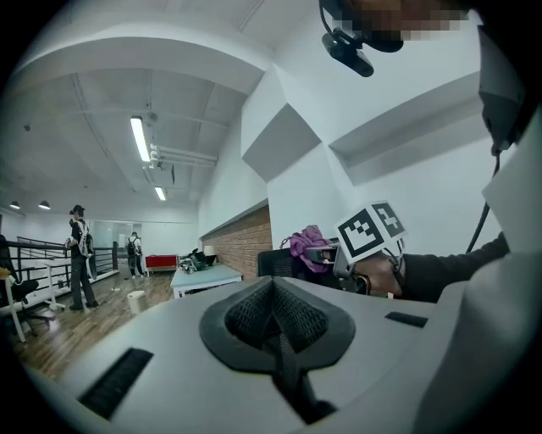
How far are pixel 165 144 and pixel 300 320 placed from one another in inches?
130.29

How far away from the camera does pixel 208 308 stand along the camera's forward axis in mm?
61

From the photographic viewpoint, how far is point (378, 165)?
42.5 centimetres

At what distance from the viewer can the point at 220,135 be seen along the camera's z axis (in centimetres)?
205.0

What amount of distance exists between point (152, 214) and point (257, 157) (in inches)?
198.08

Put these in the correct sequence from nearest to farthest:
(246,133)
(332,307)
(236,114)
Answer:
1. (332,307)
2. (246,133)
3. (236,114)

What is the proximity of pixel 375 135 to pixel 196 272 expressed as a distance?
2170mm

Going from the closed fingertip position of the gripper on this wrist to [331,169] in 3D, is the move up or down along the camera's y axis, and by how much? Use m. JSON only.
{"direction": "up", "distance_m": 0.220}

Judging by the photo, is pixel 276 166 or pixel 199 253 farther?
pixel 199 253

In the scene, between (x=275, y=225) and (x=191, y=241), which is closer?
(x=275, y=225)

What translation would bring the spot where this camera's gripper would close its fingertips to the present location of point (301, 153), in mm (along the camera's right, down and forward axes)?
(122, -326, 407)

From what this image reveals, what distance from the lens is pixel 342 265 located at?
0.644ft

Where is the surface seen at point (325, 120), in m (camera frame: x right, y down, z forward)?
(0.233, -0.407, 0.449)

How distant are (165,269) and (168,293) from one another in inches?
75.49

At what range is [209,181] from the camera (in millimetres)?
2772

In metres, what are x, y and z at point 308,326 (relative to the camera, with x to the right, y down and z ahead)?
(0.024, 0.070, 0.063)

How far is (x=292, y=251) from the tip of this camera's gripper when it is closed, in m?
0.18

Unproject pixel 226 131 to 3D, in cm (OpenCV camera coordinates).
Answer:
(-79.7, -149.5, 197.2)

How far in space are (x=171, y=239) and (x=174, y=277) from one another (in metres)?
3.55

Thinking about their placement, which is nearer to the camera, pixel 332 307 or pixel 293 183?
pixel 332 307

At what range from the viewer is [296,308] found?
0.246 feet

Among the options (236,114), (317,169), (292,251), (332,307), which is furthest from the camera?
(236,114)

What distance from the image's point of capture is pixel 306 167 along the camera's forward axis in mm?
515

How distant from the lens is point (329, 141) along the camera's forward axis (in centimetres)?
44.0

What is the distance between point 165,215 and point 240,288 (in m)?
5.28

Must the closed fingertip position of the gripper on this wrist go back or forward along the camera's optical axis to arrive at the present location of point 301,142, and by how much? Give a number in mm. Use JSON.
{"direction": "forward", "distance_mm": 373}

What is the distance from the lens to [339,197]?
1.316 feet
